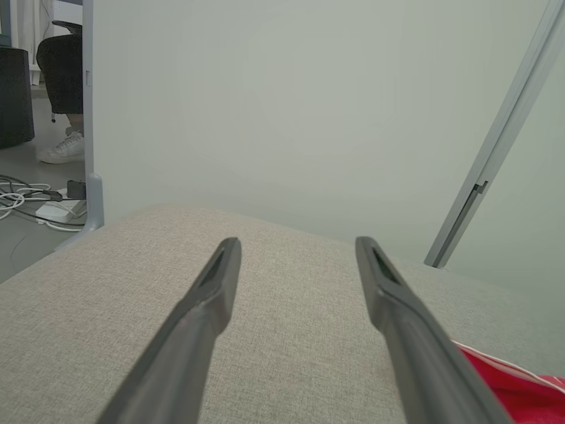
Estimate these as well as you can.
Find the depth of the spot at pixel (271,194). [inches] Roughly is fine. 30 inches
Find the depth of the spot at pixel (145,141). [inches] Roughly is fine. 30 inches
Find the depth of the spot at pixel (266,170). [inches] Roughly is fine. 29 inches
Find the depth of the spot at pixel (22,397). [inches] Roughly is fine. 7 inches
